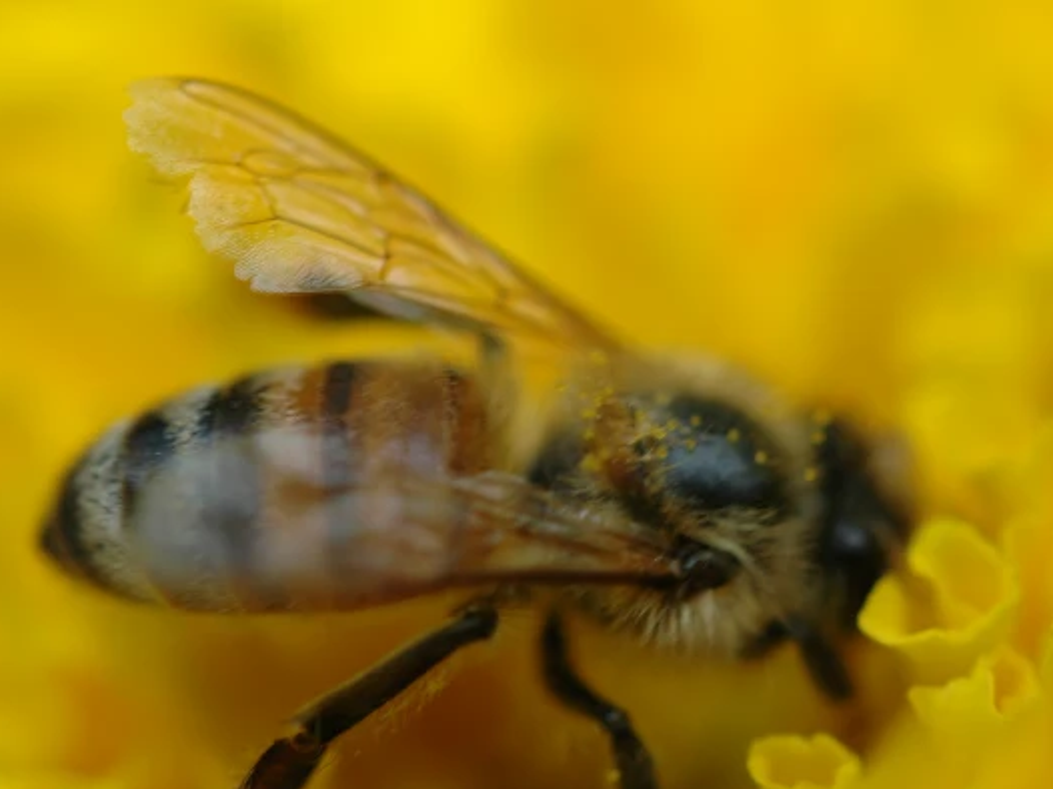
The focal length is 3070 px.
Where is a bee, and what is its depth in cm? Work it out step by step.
Position in the image: (461, 463)
Opposite edges: (149, 409), (857, 607)
Span in pixels = √((857 − 149)² + (607 − 409)²) = 735 px
Physical span ≈ 1.0 cm
Distance = focal length × physical span ÷ span in pixels = 3070 × 1.0 ÷ 735 = 4.2 cm
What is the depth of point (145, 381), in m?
0.052
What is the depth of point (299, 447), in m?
0.041
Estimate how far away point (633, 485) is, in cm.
4.3
